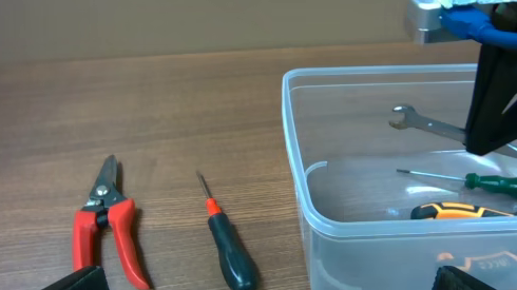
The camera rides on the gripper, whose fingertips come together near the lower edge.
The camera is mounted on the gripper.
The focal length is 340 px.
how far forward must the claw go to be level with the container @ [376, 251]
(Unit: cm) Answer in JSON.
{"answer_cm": 7.9}
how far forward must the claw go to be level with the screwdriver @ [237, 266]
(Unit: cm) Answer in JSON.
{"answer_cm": 12.0}
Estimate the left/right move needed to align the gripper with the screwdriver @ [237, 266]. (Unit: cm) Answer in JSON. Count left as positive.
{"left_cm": 2.5}
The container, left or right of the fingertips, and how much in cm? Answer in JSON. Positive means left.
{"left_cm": -5.8}
